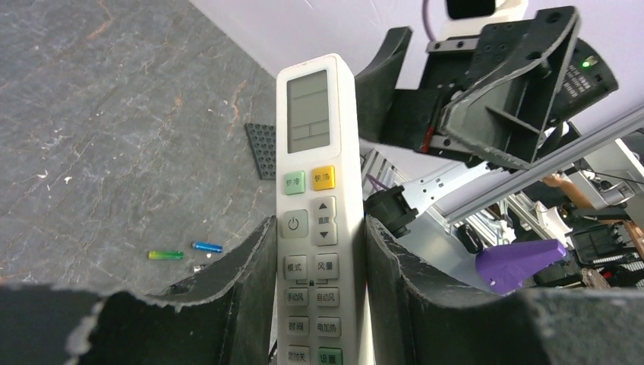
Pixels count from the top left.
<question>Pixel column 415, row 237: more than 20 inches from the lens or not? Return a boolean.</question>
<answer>true</answer>
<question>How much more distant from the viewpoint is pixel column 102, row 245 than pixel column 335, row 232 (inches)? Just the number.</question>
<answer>10.7</answer>
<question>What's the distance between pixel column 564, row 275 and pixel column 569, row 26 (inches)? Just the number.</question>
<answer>113.9</answer>
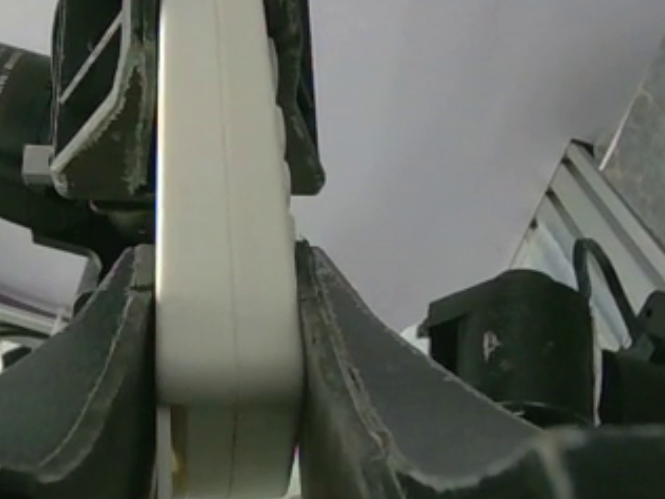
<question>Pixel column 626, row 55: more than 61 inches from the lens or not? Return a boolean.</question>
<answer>false</answer>
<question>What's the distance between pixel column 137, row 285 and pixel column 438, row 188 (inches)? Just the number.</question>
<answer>25.4</answer>
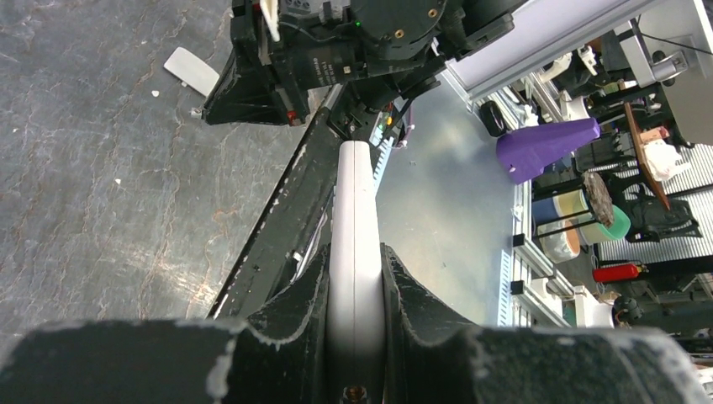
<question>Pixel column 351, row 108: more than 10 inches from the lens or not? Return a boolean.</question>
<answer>true</answer>
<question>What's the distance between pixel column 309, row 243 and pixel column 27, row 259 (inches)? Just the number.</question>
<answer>9.5</answer>
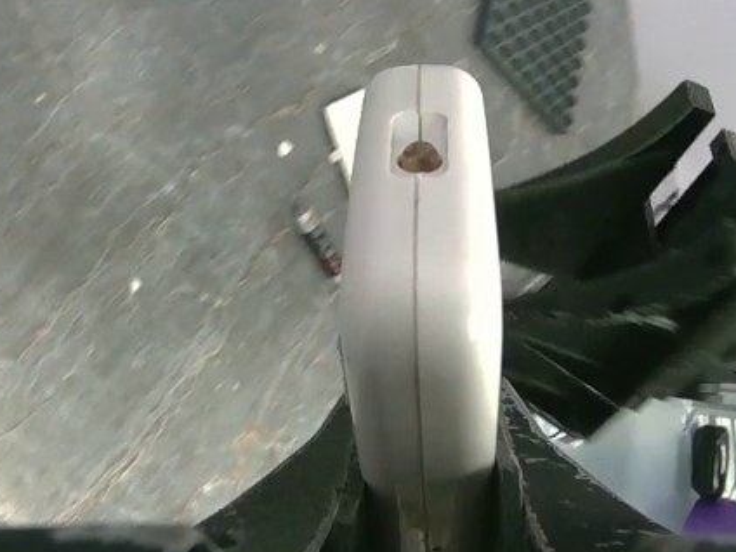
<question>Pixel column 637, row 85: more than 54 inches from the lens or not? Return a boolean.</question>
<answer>false</answer>
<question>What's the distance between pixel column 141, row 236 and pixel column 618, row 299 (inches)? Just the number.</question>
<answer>7.1</answer>
